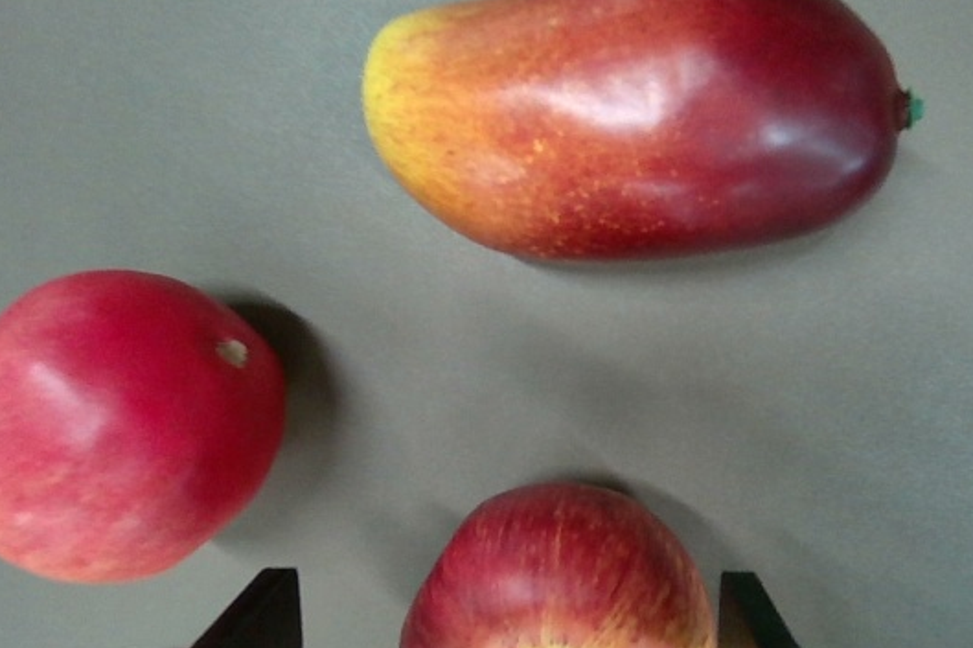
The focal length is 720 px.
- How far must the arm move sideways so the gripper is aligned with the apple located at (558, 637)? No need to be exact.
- Right: 1 cm.
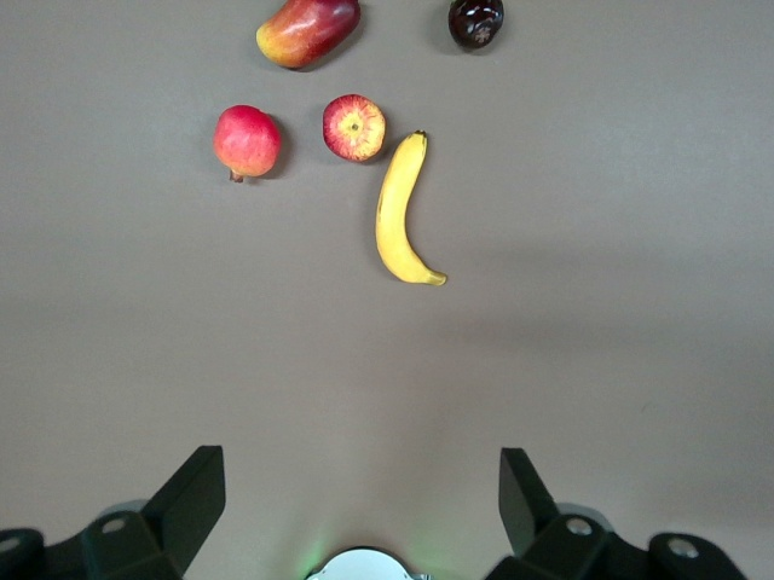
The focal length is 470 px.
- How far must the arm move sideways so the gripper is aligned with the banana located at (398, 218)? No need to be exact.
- Right: 2 cm.
